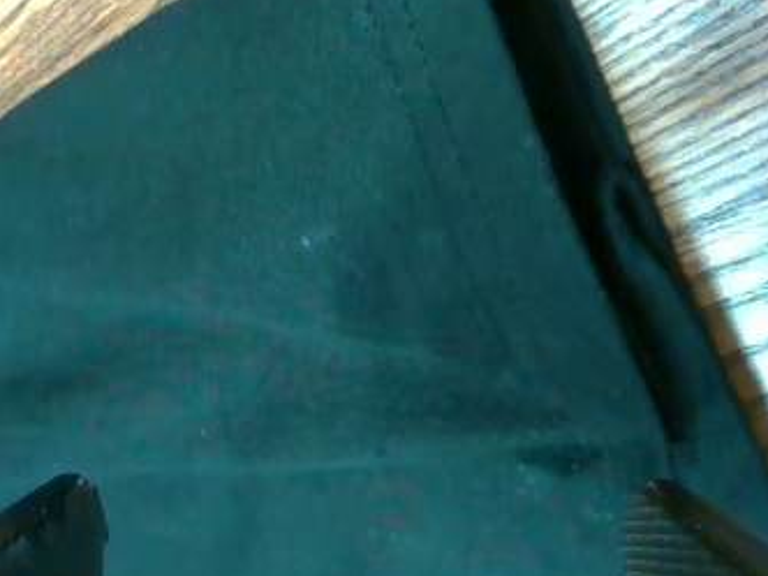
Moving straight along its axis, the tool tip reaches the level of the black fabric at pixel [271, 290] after 0.079 metres.
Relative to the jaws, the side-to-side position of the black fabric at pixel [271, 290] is 0.021 metres left.
